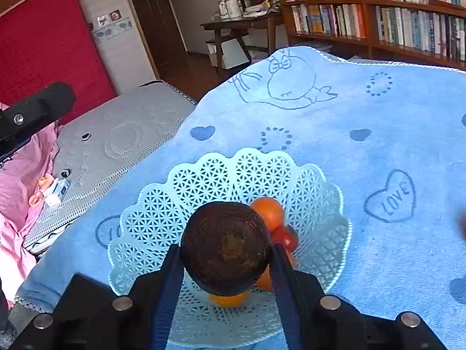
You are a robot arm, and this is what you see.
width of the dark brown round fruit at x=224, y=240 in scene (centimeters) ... 4
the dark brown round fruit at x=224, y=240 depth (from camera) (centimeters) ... 12
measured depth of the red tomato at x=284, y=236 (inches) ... 9
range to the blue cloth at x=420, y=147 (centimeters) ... 29
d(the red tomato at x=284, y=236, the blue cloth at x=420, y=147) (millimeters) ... 231
